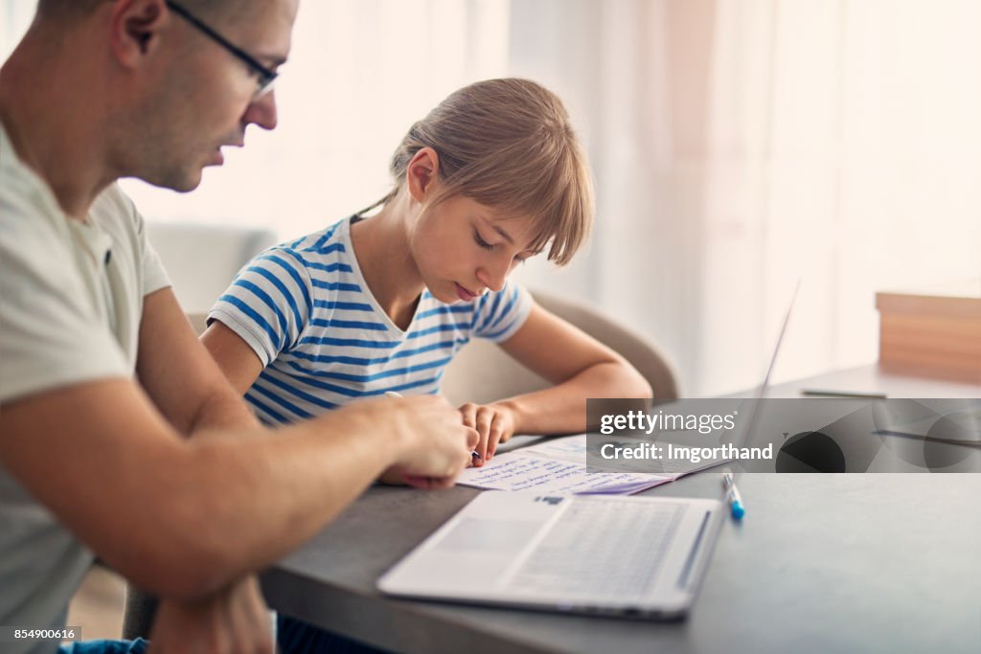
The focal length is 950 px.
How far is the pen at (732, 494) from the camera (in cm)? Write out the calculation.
Opposite edges: (726, 473), (740, 522)
True span across the line of sight ≈ 5.3 cm
Apparent span = √((740 − 726)² + (522 − 473)²) = 51 px
Depth = focal length × true span ÷ apparent span = 950 × 5.3 ÷ 51 = 98.7 cm
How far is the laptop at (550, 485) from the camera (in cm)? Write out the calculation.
Opposite edges: (377, 585), (771, 374)
True span across the line of sight ≈ 37.5 cm
Apparent span = √((771 − 377)² + (585 − 374)²) = 447 px
Depth = focal length × true span ÷ apparent span = 950 × 37.5 ÷ 447 = 79.7 cm
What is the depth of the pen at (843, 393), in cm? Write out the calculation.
Opposite edges: (800, 392), (887, 396)
True span across the line of sight ≈ 14.3 cm
Apparent span = √((887 − 800)² + (396 − 392)²) = 87 px
Depth = focal length × true span ÷ apparent span = 950 × 14.3 ÷ 87 = 156.1 cm
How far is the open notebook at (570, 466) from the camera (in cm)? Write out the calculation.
Opposite edges: (468, 467), (707, 467)
True span across the line of sight ≈ 27.7 cm
Apparent span = 707 − 468 = 239 px
Depth = focal length × true span ÷ apparent span = 950 × 27.7 ÷ 239 = 110.1 cm
